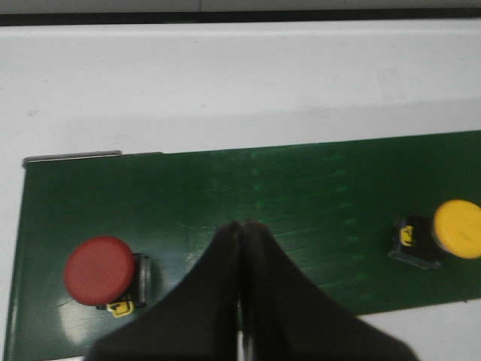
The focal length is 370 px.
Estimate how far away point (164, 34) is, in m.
0.452
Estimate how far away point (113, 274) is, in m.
0.214
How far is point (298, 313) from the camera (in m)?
0.069
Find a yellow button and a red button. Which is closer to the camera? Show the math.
Yellow button: at (456, 217), depth ~ 23.9 cm
Red button: at (99, 270), depth ~ 21.4 cm
Compare the depths: 21.4 < 23.9
Answer: red button
